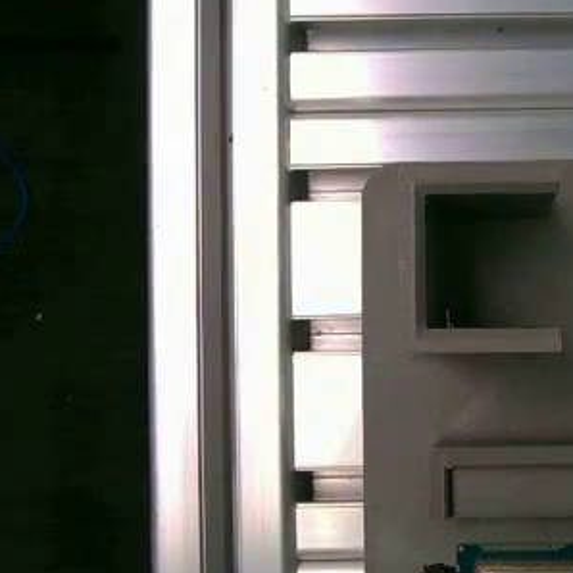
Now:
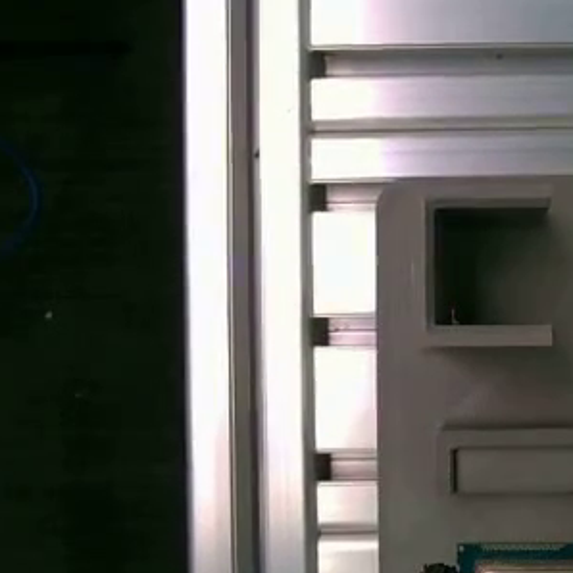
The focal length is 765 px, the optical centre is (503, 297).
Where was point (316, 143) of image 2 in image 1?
[295, 124]
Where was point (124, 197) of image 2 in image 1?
[115, 195]
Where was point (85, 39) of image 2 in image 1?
[76, 34]
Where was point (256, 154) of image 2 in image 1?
[230, 138]
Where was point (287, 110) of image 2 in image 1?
[263, 88]
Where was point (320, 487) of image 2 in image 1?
[299, 509]
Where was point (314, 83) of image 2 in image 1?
[293, 58]
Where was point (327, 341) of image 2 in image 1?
[309, 345]
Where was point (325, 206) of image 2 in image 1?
[307, 195]
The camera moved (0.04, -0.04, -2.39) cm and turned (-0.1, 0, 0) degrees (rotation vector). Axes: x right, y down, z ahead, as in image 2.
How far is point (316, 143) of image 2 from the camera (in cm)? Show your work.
In image 1: (295, 124)
Lens distortion: small
Corrected for the turn = (295, 124) rotated by (0.1, 0, 0) degrees = (295, 123)
Parallax in x = 295 − 316 = -21 px
Pixels from centre = 295 − 503 = -208 px
Depth = (focal length × move right − pixels from centre × move ahead) ÷ parallax = (765 × 0.04 − (-208) × (-2.39)) ÷ (-21) = (30.6 − 497.12) ÷ (-21) = -466.52 ÷ (-21) = 22.2 cm
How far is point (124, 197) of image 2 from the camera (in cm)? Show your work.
In image 1: (115, 195)
Lens distortion: small
Corrected for the turn = (115, 195) rotated by (0.1, 0, 0) degrees = (115, 194)
Parallax in x = 115 − 124 = -9 px, too small to triangulate
Estimated depth ≈ 108.0 cm
